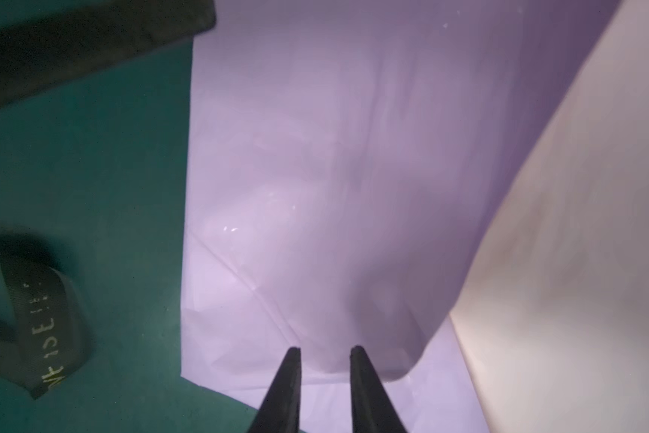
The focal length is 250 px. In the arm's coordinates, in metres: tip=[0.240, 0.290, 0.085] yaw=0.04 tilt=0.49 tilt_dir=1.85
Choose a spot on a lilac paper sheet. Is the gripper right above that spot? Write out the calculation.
Lilac paper sheet: pixel (371, 111)
Going straight down, the gripper lands at: (330, 300)
Error right in the image ≈ 0.027 m
Error up in the image ≈ 0.112 m
Image right, in the arm's axes = (cos(yaw), sin(yaw)) = (cos(0.04), sin(0.04)) = (0.999, 0.040)
Image up, in the arm's axes = (-sin(yaw), cos(yaw)) = (-0.040, 0.999)
Move = error right × image right + error up × image up = 0.027 × (0.999, 0.040) + 0.112 × (-0.040, 0.999) = (0.022, 0.113) m
New position = tip + move = (0.240, 0.290) + (0.022, 0.113) = (0.262, 0.403) m
Distance to move = √(0.022² + 0.113²) = 0.115 m
Lined up (within 0.02 m)? 0.115 ≥ 0.02, so no
